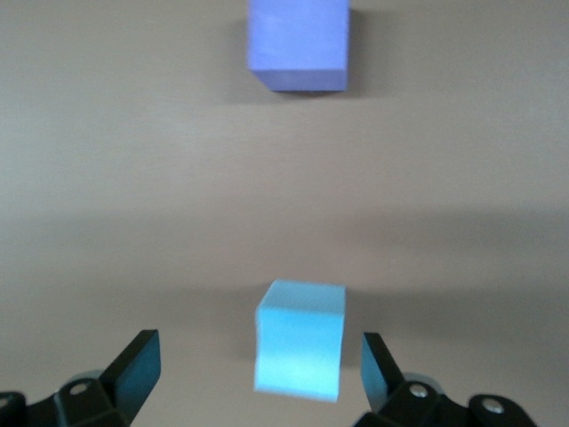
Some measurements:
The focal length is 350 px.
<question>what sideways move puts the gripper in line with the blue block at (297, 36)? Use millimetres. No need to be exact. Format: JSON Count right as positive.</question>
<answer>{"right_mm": 18}</answer>
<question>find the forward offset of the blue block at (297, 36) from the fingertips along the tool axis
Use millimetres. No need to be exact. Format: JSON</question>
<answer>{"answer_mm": 65}</answer>
